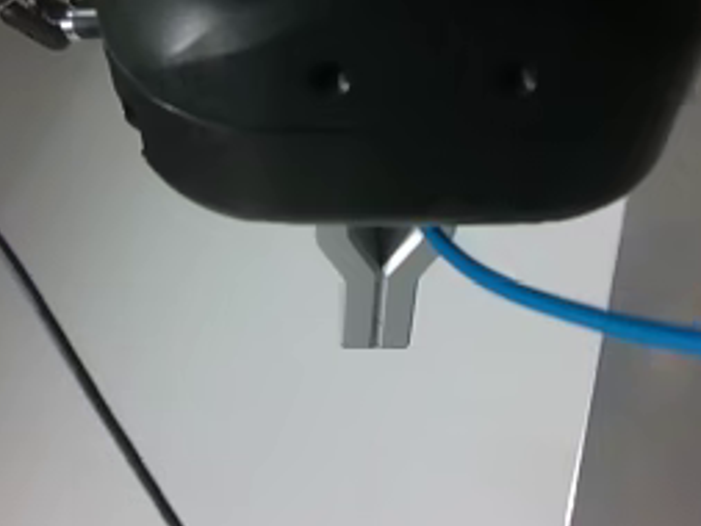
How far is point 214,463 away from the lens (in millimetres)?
1292

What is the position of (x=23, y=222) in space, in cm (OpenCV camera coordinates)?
(-70.4, -8.7, 179.2)

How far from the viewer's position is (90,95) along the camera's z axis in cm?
201.9

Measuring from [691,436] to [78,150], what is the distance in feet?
5.760

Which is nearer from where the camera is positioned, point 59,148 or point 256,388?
point 256,388

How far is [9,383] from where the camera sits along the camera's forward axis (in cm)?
146.0

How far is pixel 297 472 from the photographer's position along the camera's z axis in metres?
1.243

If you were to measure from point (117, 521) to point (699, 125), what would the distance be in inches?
40.91

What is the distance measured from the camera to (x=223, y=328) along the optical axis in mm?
1450

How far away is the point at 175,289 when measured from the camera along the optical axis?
1538 millimetres

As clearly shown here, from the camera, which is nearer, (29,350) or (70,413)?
(70,413)

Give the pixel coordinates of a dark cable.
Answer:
(1,245)

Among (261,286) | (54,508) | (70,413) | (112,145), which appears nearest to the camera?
(54,508)

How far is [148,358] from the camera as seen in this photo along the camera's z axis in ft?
4.783

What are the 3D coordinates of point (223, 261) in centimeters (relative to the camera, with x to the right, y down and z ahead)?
(-23.6, -0.3, 154.6)

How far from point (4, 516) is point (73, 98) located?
1.102 m

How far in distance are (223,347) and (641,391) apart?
1124mm

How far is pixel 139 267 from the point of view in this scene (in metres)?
1.604
